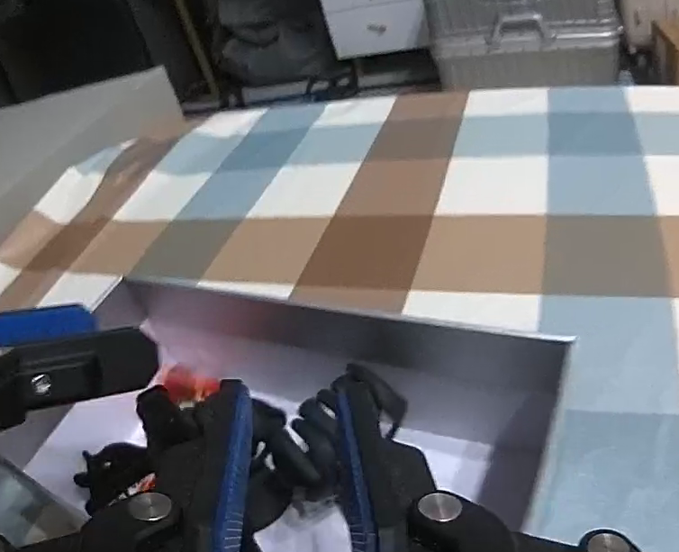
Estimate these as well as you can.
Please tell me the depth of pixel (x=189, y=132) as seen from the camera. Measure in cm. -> 50.0 cm
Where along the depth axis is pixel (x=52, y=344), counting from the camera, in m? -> 0.129 m
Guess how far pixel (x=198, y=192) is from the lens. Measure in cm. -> 40.7 cm
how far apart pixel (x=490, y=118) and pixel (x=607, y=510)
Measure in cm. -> 29.5 cm
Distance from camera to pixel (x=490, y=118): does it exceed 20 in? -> no
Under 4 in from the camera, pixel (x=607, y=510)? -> no
